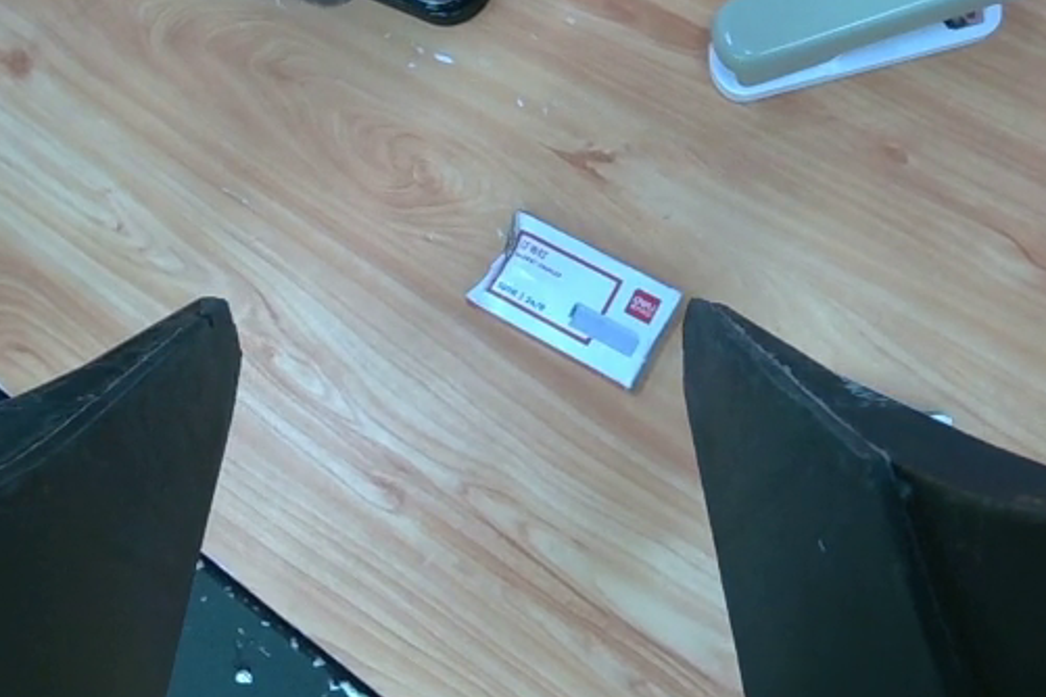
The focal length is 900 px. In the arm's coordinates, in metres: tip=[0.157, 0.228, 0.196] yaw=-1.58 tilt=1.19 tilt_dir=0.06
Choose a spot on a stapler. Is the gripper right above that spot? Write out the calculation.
Stapler: pixel (900, 3)
Where the gripper would land: (538, 419)
Offset right in the picture ≈ 0.129 m
Offset up in the picture ≈ 0.128 m
Picture right, in the arm's axes = (cos(yaw), sin(yaw)) = (cos(-1.58), sin(-1.58)) = (-0.009, -1.000)
Picture up, in the arm's axes = (-sin(yaw), cos(yaw)) = (1.000, -0.009)
Move = offset right × picture right + offset up × picture up = 0.129 × (-0.009, -1.000) + 0.128 × (1.000, -0.009) = (0.127, -0.130) m
Target = tip + move = (0.157, 0.228) + (0.127, -0.130) = (0.284, 0.098) m
Distance to move = √(0.127² + (-0.130)²) = 0.182 m
Lined up (within 0.02 m)? 0.182 ≥ 0.02, so no
